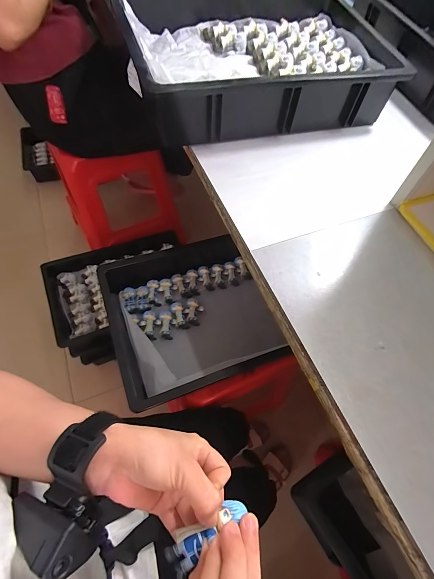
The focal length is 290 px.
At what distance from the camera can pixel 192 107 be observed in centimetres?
44.7

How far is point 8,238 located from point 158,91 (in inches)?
56.84

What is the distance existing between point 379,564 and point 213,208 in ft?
4.305

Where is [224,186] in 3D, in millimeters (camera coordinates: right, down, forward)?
(17, -152, 463)

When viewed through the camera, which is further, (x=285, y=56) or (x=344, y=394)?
(x=285, y=56)

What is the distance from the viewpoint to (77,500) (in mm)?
198

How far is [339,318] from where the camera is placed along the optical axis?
0.349 m

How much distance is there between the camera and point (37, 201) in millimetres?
1611

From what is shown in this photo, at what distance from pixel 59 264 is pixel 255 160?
0.791 meters

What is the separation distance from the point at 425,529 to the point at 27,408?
1.218ft

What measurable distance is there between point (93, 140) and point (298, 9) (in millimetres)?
604

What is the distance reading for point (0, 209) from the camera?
1610mm

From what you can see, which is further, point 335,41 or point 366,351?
point 335,41

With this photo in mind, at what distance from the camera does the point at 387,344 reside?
33.1cm

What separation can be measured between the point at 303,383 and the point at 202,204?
89.8 cm

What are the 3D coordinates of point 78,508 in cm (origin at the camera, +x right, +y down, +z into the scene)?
(-9.5, 15.5, 19.5)

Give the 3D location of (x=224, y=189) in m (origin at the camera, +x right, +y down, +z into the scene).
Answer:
(0.016, -0.145, 0.458)

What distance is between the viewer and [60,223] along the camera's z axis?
1.553m

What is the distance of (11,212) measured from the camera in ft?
5.235

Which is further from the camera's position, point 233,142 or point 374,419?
point 233,142

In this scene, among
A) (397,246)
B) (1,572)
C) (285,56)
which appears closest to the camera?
(1,572)

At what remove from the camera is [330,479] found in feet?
1.355

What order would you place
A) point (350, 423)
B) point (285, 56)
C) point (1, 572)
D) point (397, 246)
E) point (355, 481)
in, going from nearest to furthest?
point (1, 572)
point (350, 423)
point (397, 246)
point (355, 481)
point (285, 56)
